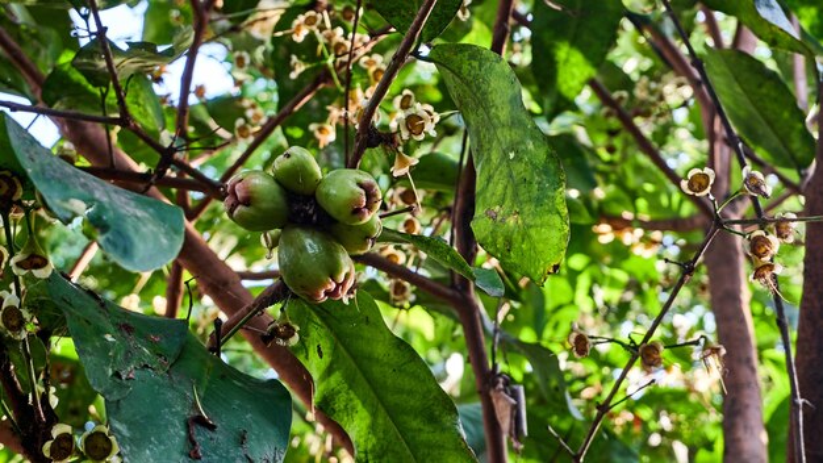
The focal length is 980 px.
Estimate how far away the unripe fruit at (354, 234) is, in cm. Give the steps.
Endpoints: (332, 233), (382, 224)
True span ≈ 4.3 cm
Span in pixels = √((382 - 332)² + (233 - 224)²) = 51 px
Distance from the camera = focal length · true span / span in pixels = 980 · 4.3 / 51 = 82.6 cm
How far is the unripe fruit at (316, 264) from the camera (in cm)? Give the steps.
Endpoints: (278, 265), (354, 266)
True span ≈ 6.3 cm
Span in pixels = √((354 - 278)² + (266 - 265)²) = 76 px
Distance from the camera = focal length · true span / span in pixels = 980 · 6.3 / 76 = 81.2 cm
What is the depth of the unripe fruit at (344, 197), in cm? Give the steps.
Endpoints: (315, 197), (382, 197)
True span ≈ 5.4 cm
Span in pixels = 382 - 315 = 67 px
Distance from the camera = focal length · true span / span in pixels = 980 · 5.4 / 67 = 79.0 cm
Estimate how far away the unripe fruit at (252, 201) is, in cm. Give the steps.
Endpoints: (223, 202), (288, 202)
True span ≈ 5.4 cm
Span in pixels = 288 - 223 = 65 px
Distance from the camera = focal length · true span / span in pixels = 980 · 5.4 / 65 = 81.4 cm
